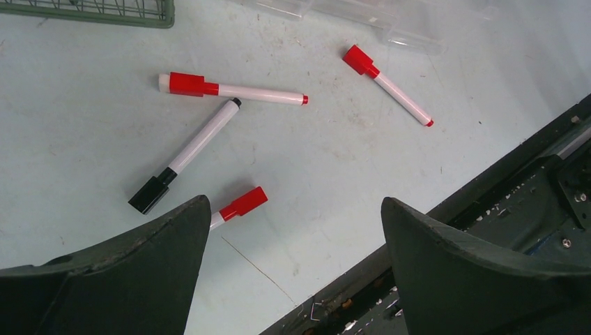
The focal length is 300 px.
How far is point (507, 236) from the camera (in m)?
0.296
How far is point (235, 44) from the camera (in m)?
0.241
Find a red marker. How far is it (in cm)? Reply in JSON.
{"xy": [253, 199], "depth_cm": 21.4}
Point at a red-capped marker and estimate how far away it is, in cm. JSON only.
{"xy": [355, 58], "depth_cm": 26.4}
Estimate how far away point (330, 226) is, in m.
0.242
